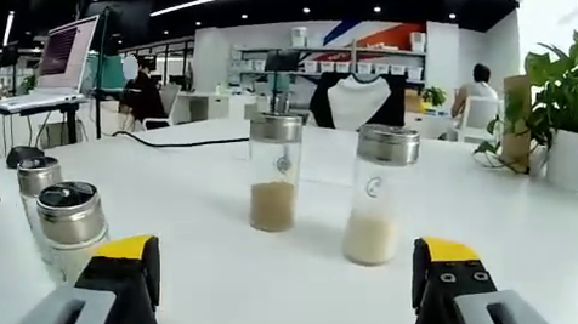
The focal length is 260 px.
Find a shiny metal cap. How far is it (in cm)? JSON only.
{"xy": [384, 145], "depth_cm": 18.6}
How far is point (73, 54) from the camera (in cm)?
54.9
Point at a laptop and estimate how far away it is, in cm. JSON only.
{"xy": [77, 40], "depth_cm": 55.2}
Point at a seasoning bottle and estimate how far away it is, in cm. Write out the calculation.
Location: (277, 132)
Endpoints: (253, 172), (298, 172)
Apparent size = 298 - 253 = 45 px
Real size ~ 4.5 cm
Depth = focal length * real size / apparent size = 260 * 4.5 / 45 = 26.0 cm
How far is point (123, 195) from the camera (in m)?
0.292
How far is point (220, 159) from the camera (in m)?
0.513
